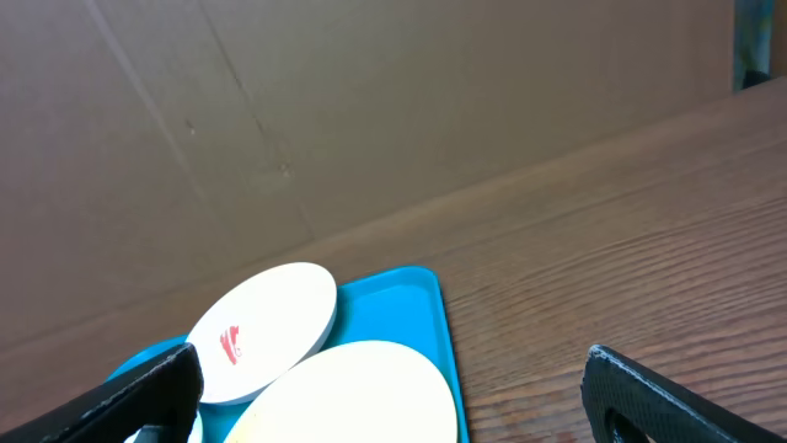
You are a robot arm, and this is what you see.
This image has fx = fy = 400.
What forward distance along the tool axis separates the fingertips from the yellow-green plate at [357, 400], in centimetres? 16.2cm
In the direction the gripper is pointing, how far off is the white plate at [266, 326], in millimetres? 295mm
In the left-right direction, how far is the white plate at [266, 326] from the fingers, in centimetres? left by 14.5cm
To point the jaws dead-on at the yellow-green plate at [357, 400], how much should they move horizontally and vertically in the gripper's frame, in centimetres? left by 2.8cm / down by 19.8cm
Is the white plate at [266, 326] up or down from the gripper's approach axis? down
